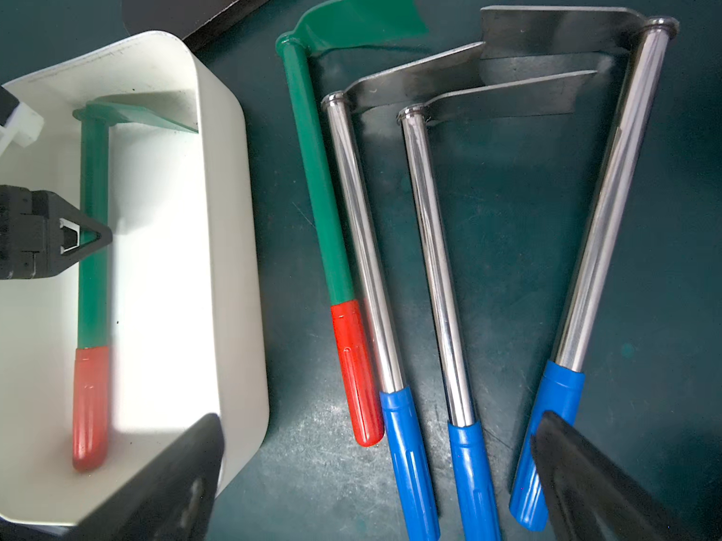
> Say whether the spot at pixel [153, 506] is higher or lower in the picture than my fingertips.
lower
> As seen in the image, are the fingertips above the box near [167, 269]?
no
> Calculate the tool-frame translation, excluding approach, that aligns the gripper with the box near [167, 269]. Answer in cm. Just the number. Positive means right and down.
[-22.0, 7.6]
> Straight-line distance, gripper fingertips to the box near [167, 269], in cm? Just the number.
32.6
